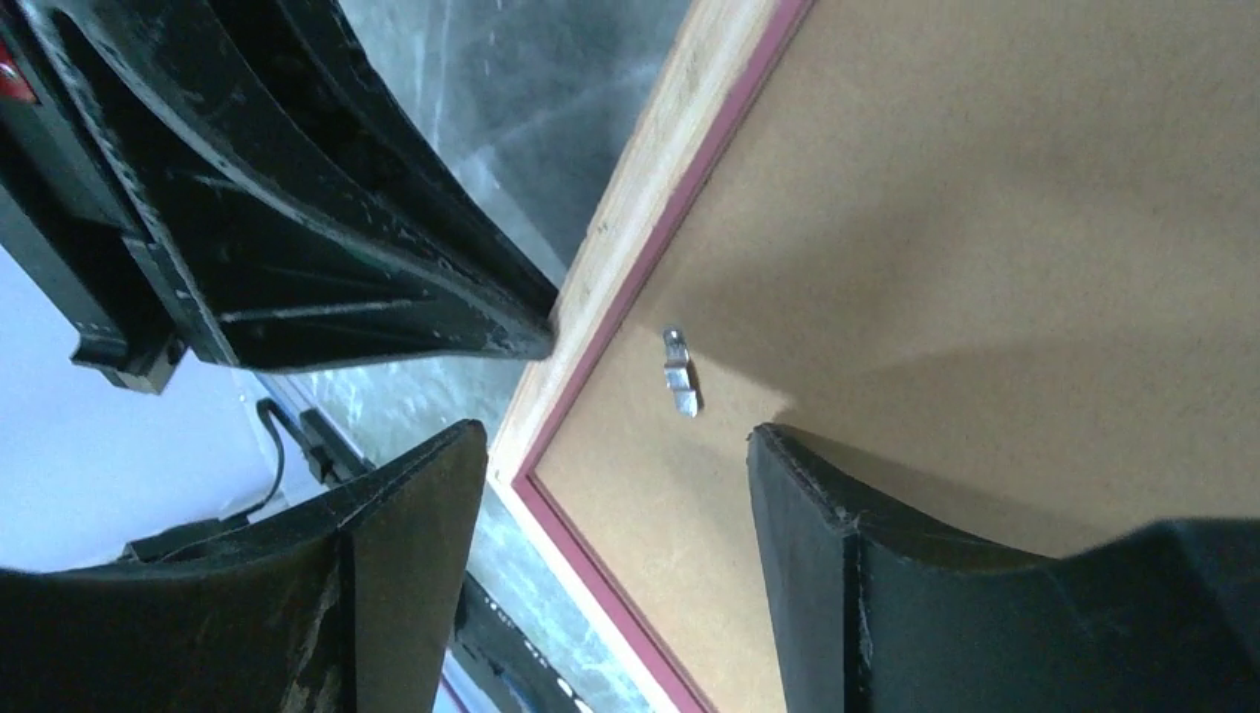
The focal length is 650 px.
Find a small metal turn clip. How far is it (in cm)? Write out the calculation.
Location: (679, 372)
Opposite edges: (666, 328), (691, 417)
Size in pixels = sqrt((691 - 666)^2 + (417 - 328)^2) = 92 px
True size: about 2.4 cm
Depth = focal length * true size / size in pixels = 650 * 2.4 / 92 = 17.0 cm
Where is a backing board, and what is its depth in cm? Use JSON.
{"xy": [966, 223], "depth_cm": 10.7}
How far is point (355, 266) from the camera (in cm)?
15.4
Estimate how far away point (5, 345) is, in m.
0.490
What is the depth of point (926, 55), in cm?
10.2
